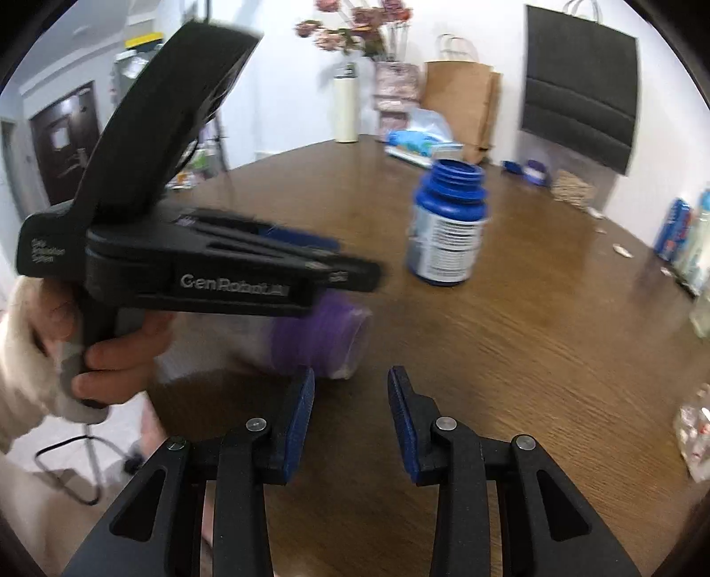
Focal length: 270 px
Of the two, the surface at <458, 348> and the surface at <268, 296>, the one nearest the camera is the surface at <268, 296>.
Of the two, the surface at <373, 256> and the surface at <428, 298>, the farther is the surface at <373, 256>.
The distance from the surface at <583, 280> to the surface at <268, 296> is 33.7 centimeters.
Between the surface at <259, 304> and the surface at <583, 280>, the one more in the foreground is the surface at <259, 304>.
The surface at <407, 274> has a depth from the camera of 23.7 centimeters.
